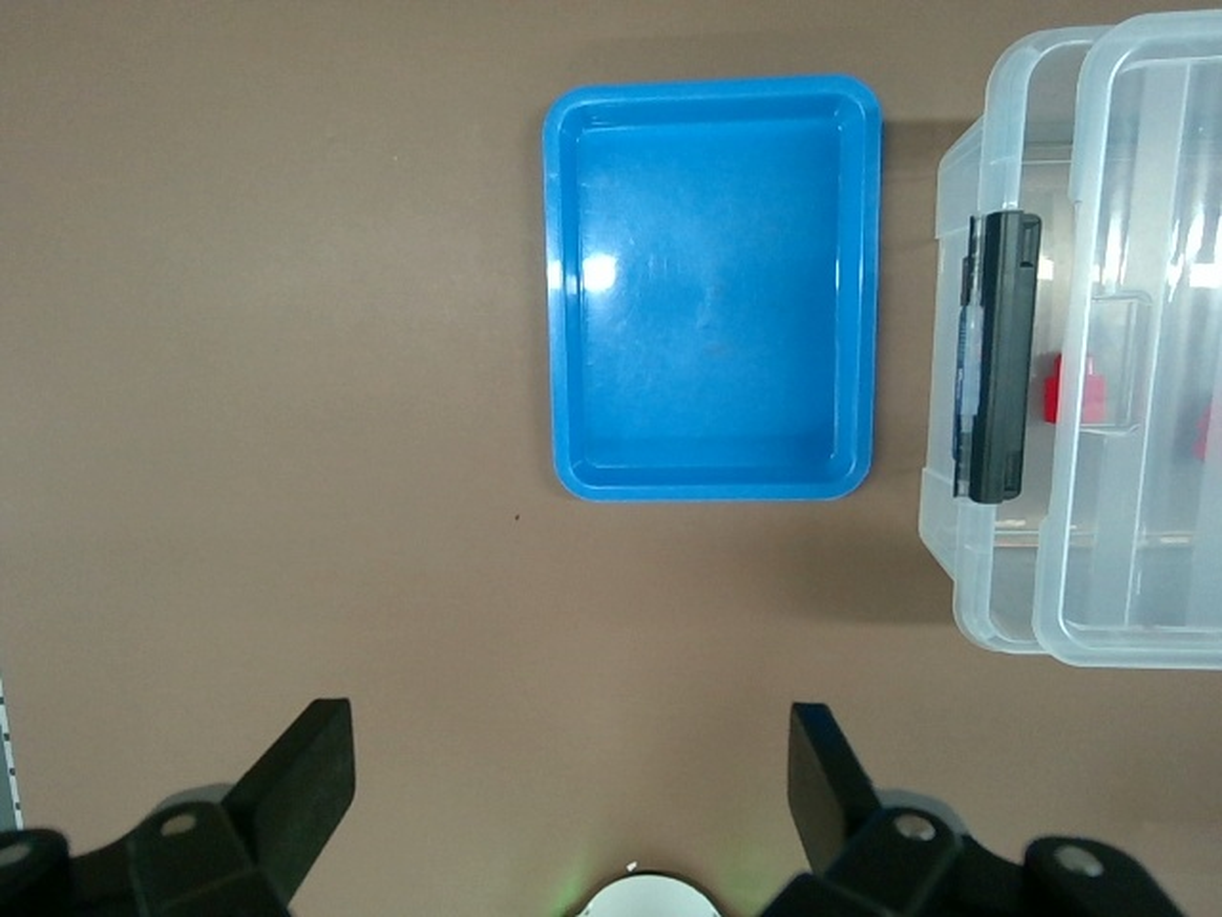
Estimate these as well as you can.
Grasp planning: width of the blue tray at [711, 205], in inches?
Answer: 10.3 in.
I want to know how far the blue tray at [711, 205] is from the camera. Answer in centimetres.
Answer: 61.2 cm.
